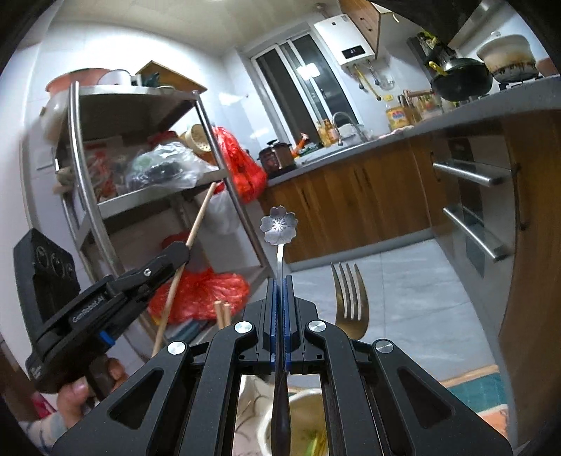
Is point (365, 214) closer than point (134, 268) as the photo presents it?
No

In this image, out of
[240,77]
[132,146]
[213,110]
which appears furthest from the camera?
[240,77]

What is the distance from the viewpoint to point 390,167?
124.4 centimetres

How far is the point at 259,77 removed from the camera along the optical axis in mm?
1883

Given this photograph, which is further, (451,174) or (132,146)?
(132,146)

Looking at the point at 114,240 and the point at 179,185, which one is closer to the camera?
the point at 179,185

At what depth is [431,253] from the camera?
116.3cm

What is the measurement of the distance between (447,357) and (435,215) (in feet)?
2.837

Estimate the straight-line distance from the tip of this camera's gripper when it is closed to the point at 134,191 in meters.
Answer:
0.507

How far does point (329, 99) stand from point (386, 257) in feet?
5.068

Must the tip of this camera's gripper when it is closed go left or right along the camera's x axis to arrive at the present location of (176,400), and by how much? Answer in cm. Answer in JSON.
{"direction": "left", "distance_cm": 3.3}

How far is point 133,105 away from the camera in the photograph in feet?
1.702

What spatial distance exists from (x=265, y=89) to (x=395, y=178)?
1.614 meters

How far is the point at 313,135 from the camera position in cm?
197.1

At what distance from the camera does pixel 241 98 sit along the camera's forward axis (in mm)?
1800

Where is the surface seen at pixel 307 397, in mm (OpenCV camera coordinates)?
(21, 133, 135)

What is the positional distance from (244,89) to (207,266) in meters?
1.769

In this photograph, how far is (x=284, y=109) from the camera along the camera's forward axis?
196.6 cm

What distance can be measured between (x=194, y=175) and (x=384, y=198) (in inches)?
47.47

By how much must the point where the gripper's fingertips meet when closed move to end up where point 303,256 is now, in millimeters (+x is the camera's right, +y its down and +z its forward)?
(179, 165, 1603)

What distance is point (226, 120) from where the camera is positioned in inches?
61.45

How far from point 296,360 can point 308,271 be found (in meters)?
1.701

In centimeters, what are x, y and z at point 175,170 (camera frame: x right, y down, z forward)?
(-30.3, -17.5, 54.8)

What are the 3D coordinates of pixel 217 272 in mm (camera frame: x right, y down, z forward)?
(-343, 215, 1103)

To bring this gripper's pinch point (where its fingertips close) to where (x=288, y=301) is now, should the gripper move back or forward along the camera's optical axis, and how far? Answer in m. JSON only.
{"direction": "back", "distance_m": 0.031}

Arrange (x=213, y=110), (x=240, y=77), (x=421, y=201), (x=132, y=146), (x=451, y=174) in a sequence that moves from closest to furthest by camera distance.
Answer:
1. (x=451, y=174)
2. (x=132, y=146)
3. (x=421, y=201)
4. (x=213, y=110)
5. (x=240, y=77)

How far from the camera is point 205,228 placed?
1103 millimetres
